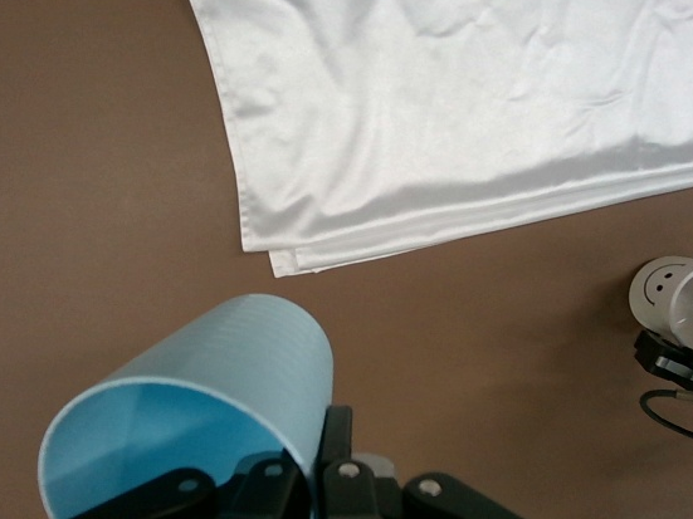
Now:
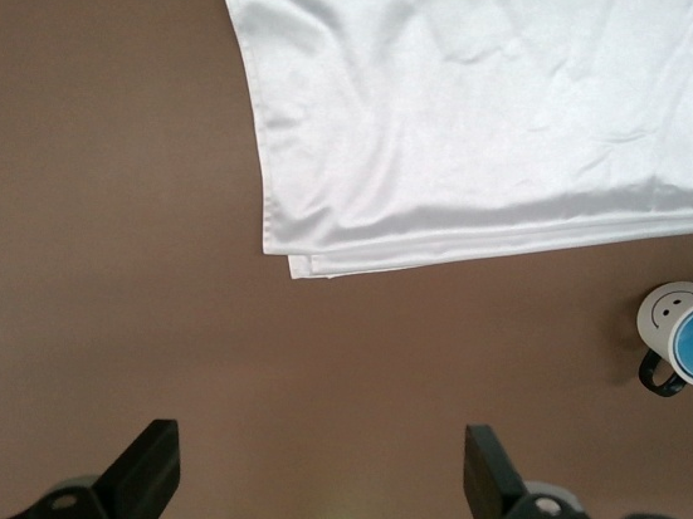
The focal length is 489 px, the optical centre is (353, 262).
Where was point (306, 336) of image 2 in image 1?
hidden
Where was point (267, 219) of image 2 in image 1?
[244, 214]
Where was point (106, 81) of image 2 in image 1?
[53, 79]
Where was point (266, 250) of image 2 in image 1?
[245, 247]
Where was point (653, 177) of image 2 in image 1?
[635, 137]
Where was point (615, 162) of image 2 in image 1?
[597, 125]
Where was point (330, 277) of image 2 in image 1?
[317, 271]
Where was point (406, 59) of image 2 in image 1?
[379, 36]
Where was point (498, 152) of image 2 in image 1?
[481, 124]
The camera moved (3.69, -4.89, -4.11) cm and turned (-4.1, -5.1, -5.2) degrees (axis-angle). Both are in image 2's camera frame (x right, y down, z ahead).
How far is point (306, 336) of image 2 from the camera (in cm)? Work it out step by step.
Match in image 1: hidden, so can't triangulate
Depth by eye ~ 61.6 cm
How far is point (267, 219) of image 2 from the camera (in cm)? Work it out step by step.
Match in image 1: (244, 214)
Lens distortion: small
With the camera's turn undone = (244, 214) rotated by (4.1, 5.1, 5.2) degrees = (294, 172)
Disparity in y = 172 - 219 = -47 px
Pixels from centre = 172 - 262 = -90 px
Depth = (focal length * move down - pixels from centre * move ahead) / disparity = (489 * (-4.89) - (-90) * (-4.11)) / (-47) = (-2391.21 - 369.9) / (-47) = -2761.11 / (-47) = 58.7 cm
